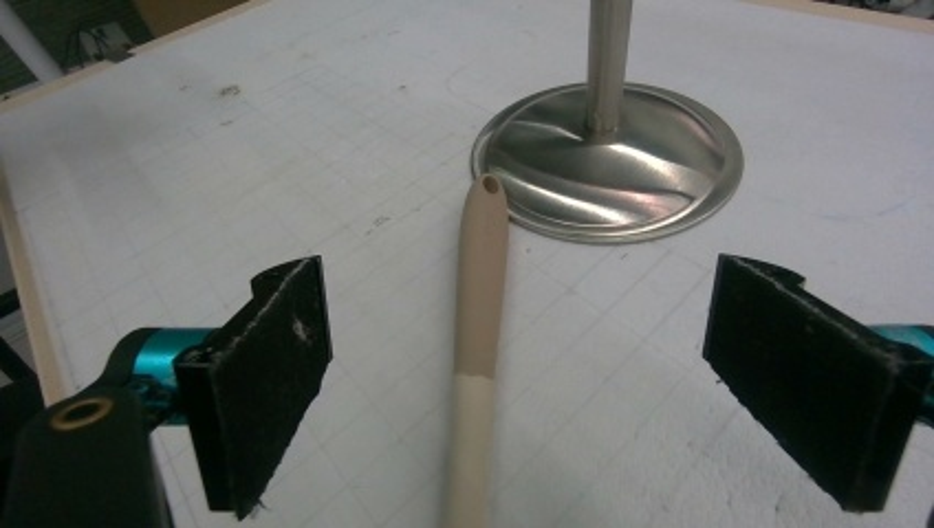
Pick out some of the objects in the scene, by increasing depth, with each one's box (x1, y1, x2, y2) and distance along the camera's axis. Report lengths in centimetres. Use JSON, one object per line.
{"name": "wooden handle", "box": [443, 176, 509, 528], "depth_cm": 22.6}
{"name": "round metal stand", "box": [471, 0, 742, 244], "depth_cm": 25.8}

